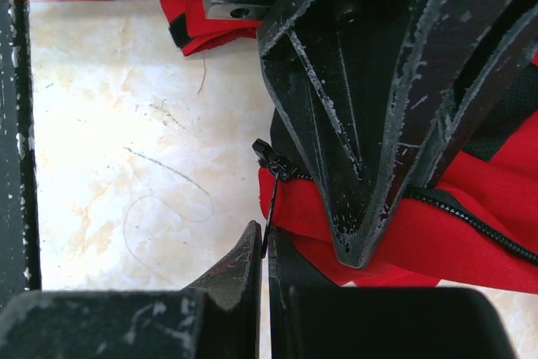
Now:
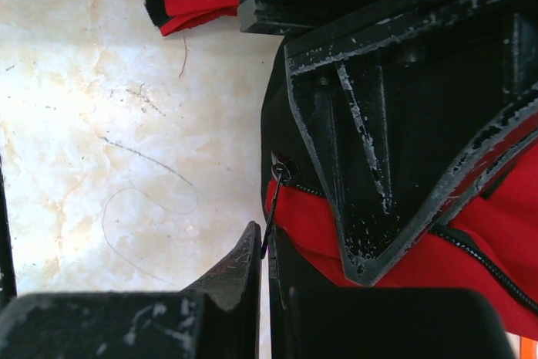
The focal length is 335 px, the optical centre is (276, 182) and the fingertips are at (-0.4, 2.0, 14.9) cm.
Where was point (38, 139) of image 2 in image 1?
[70, 149]
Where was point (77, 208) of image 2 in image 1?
[100, 214]
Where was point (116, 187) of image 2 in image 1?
[137, 195]
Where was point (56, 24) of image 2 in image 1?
[91, 47]
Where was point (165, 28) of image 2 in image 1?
[186, 49]
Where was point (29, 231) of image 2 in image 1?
[56, 235]
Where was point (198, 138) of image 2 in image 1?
[214, 150]
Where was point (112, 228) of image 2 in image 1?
[132, 234]
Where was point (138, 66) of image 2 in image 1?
[161, 83]
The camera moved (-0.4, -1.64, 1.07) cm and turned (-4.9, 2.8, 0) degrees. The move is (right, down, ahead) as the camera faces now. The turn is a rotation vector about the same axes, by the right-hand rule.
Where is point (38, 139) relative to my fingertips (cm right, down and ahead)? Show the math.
Same point in image 1: (70, 149)
Lens distortion: small
Corrected for the turn = (70, 149) rotated by (4.9, -2.8, 0) degrees = (44, 118)
Shift in y = 118 − 139 = -21 px
Pixels from centre = 118 − 182 = -64 px
Depth = (focal length × move down − pixels from centre × move ahead) / shift = (335 × (-1.64) − (-64) × 1.07) / (-21) = (-549.4 − (-68.48)) / (-21) = -480.92 / (-21) = 22.9 cm
Right of the camera ≈ -16.5 cm
Down from the camera ≈ -3.0 cm
Offset = (right, down, depth) − fingertips = (-16.5, -3.0, 22.9) − (-0.4, 2.0, 14.9) = (-16.1, -5.0, 8.0) cm
Is that point where the fingertips would close? no
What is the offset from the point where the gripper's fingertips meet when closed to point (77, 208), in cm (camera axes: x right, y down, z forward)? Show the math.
Same point in image 1: (100, 214)
Lens distortion: small
Corrected for the turn = (100, 214) rotated by (4.9, -2.8, 0) degrees = (79, 186)
Shift in y = 186 − 208 = -22 px
Pixels from centre = 186 − 182 = 4 px
Depth = (focal length × move down − pixels from centre × move ahead) / shift = (335 × (-1.64) − 4 × 1.07) / (-22) = (-549.4 − 4.28) / (-22) = -553.68 / (-22) = 25.2 cm
Right of the camera ≈ -15.2 cm
Down from the camera ≈ 2.0 cm
Offset = (right, down, depth) − fingertips = (-15.2, 2.0, 25.2) − (-0.4, 2.0, 14.9) = (-14.8, 0.0, 10.3) cm
Is that point where the fingertips would close? no
